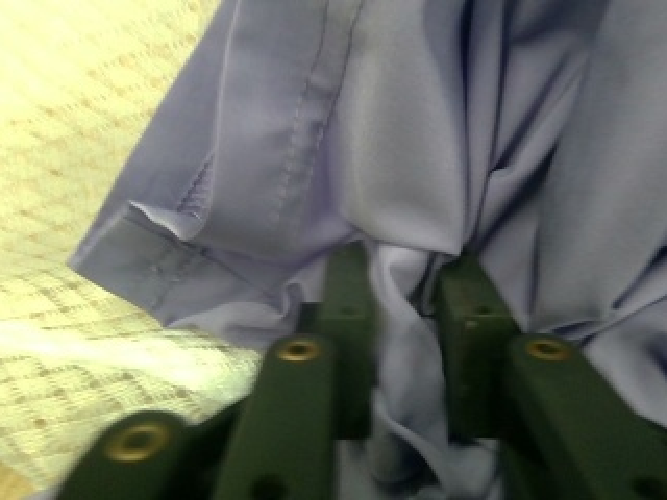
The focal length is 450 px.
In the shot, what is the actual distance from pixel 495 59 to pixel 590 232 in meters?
0.039

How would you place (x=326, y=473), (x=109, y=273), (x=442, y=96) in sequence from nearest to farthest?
1. (x=326, y=473)
2. (x=442, y=96)
3. (x=109, y=273)

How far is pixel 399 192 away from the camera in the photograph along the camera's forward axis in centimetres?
9.0

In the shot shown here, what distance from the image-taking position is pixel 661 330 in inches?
3.55

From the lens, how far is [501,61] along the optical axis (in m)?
0.088

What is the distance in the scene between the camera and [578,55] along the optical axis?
0.084 metres

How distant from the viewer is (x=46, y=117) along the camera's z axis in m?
0.163

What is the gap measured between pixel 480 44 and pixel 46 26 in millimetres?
180

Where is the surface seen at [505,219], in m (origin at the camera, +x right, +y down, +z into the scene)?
(0.038, -0.007, 0.098)

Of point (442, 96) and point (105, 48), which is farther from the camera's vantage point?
point (105, 48)

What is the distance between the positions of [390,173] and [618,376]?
63mm

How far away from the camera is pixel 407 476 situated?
0.259ft

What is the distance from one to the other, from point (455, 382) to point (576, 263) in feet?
0.125

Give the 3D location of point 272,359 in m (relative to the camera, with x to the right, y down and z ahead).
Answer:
(-0.009, 0.016, 0.068)

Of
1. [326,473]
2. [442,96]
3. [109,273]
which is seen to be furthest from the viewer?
[109,273]

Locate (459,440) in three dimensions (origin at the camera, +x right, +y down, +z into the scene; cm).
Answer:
(2.2, 3.3, 7.8)

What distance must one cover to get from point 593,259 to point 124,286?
102 millimetres

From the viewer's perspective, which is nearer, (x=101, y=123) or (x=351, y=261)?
(x=351, y=261)

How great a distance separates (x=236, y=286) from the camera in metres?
0.105

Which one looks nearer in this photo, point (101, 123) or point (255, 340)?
point (255, 340)

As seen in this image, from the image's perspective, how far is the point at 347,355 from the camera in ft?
0.241

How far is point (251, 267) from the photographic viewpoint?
104mm

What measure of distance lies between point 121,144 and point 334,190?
0.094 metres
